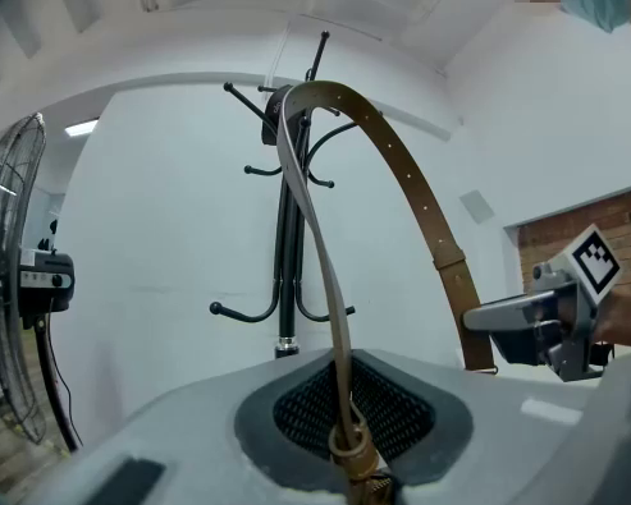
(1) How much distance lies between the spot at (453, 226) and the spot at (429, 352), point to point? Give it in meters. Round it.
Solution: approximately 0.74 meters
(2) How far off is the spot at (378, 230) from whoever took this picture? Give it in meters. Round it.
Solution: approximately 0.85 meters
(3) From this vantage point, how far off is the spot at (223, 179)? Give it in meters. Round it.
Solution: approximately 0.75 meters
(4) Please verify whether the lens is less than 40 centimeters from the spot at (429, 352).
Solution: no
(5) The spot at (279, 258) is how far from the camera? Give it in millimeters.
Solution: approximately 379 millimeters
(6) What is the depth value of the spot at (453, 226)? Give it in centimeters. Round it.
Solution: approximately 98 centimeters
